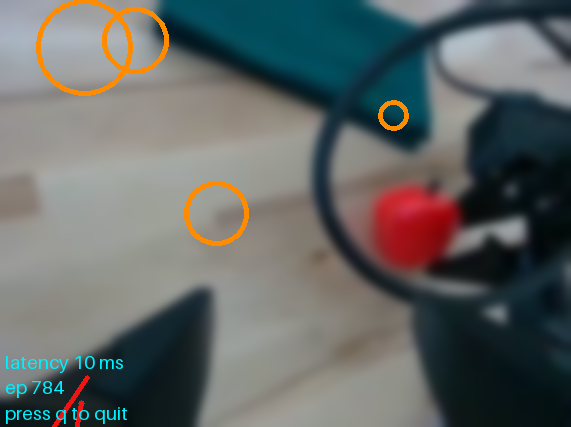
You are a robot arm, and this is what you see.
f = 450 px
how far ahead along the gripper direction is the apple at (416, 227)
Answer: Approximately 186mm.
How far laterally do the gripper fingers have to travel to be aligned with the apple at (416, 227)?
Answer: 84mm to the right.
